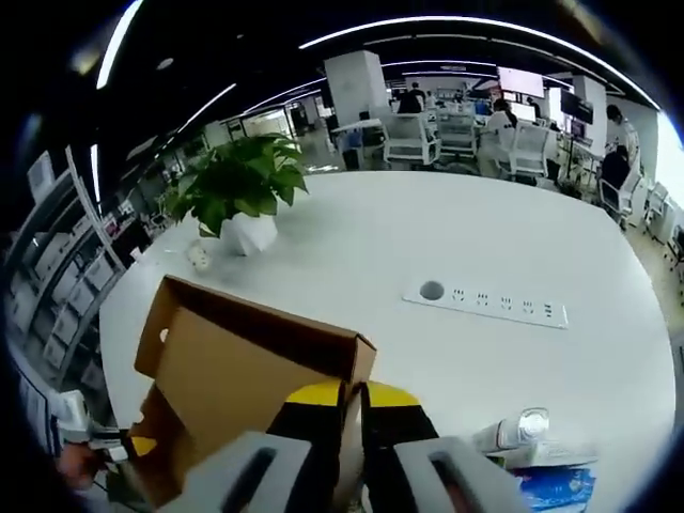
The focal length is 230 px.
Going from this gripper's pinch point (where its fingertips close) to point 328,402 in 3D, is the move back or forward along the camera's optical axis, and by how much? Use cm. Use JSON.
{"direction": "back", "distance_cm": 4.5}

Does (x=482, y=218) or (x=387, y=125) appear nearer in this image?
(x=482, y=218)

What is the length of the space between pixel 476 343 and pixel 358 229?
0.370 metres

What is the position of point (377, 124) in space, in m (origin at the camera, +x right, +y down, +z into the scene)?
(0.370, -2.183, 2.715)

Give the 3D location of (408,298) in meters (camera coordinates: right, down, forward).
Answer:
(0.091, 0.038, 0.351)

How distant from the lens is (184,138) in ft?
12.904

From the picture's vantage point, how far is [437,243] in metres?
0.439

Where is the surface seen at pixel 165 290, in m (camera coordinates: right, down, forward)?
(-0.253, 0.020, 0.226)

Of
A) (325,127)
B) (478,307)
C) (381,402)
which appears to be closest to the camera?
(381,402)

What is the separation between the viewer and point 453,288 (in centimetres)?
34.7

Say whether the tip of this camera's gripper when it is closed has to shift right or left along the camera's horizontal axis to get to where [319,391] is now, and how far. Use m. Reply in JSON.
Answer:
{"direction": "left", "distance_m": 0.026}

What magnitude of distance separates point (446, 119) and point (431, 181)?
229.4 centimetres

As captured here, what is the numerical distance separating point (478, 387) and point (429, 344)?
92 mm

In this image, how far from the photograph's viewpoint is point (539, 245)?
0.369 m

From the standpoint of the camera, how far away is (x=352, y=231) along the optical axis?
1.750ft

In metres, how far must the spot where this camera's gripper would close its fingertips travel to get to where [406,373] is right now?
0.163

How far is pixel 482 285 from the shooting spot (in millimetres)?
335

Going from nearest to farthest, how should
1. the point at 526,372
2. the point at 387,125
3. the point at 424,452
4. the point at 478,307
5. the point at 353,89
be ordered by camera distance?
the point at 424,452 → the point at 526,372 → the point at 478,307 → the point at 387,125 → the point at 353,89

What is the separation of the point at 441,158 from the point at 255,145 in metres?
2.756

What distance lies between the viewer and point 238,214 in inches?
18.19

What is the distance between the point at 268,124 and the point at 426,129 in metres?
4.597

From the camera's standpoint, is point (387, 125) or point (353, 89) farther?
point (353, 89)

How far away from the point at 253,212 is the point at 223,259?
251mm

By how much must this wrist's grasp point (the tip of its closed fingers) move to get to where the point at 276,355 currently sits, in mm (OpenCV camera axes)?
(-70, 7, 32)

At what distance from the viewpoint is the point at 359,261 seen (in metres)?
0.445

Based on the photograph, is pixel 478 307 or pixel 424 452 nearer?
pixel 424 452

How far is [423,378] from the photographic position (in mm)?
252
